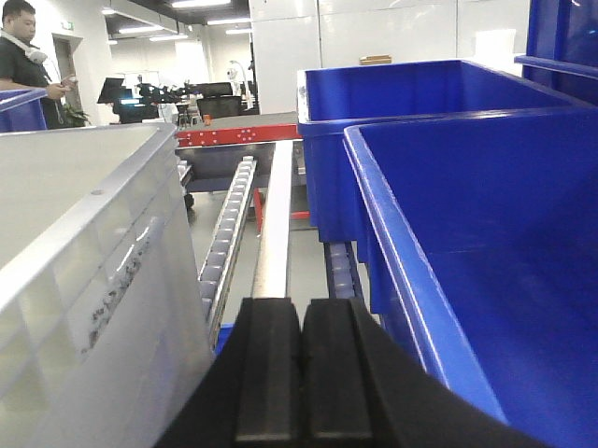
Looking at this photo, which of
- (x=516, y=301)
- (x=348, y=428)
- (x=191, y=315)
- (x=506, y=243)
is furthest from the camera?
(x=506, y=243)

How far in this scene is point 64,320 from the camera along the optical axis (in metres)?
0.173

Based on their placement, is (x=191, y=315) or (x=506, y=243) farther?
(x=506, y=243)

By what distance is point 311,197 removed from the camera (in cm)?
63.9

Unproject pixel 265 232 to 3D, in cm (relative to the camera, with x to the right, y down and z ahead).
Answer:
(-4.1, 3.0, 58.2)

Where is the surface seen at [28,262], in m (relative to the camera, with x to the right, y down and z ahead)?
(-0.091, 0.018, 0.158)

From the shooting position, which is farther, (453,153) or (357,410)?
(453,153)

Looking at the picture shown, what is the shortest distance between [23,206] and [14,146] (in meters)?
0.049

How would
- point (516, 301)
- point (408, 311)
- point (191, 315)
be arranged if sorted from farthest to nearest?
point (516, 301) → point (191, 315) → point (408, 311)

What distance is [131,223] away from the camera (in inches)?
9.78

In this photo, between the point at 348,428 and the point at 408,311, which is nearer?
the point at 348,428

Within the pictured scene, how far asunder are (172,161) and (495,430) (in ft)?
0.977

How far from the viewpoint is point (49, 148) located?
0.370m

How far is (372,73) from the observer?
3.618ft

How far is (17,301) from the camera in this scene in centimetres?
14.2

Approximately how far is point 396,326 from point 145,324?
0.151m

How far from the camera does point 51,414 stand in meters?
0.166

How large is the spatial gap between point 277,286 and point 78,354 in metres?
0.299

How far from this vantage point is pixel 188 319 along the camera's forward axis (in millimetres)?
374

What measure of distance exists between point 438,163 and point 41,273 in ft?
1.550

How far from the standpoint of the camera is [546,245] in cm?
57.6

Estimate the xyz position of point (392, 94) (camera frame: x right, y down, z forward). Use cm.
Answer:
(22.5, -27.1, 109.6)
